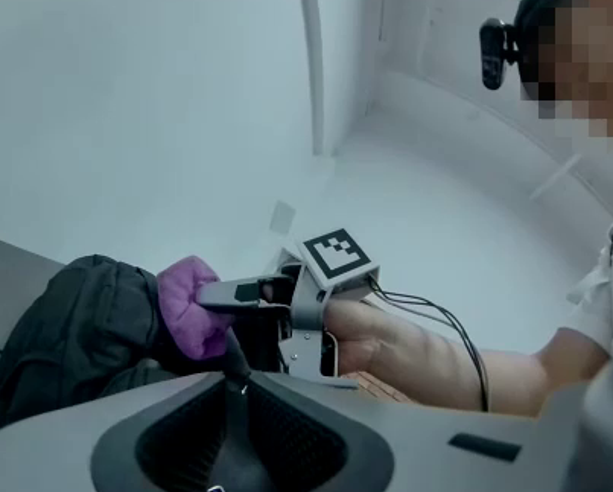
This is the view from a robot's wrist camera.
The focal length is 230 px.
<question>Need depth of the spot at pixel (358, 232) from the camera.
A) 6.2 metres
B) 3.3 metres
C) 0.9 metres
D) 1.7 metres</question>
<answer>D) 1.7 metres</answer>
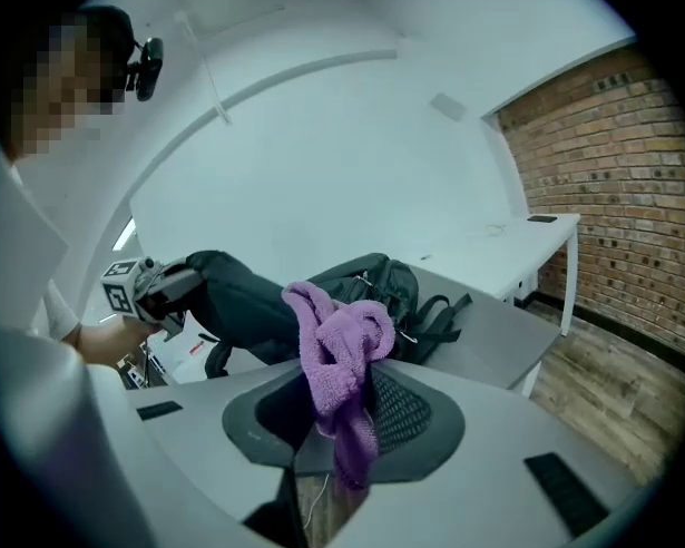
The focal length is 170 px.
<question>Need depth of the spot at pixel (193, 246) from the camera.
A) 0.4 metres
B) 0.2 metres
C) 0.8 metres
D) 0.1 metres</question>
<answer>C) 0.8 metres</answer>
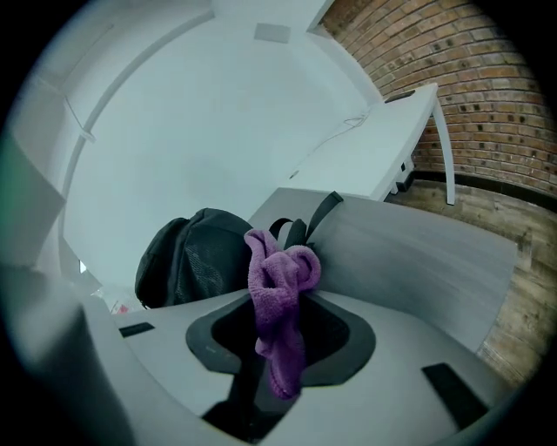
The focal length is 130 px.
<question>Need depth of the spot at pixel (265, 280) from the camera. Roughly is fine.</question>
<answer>0.1 metres</answer>
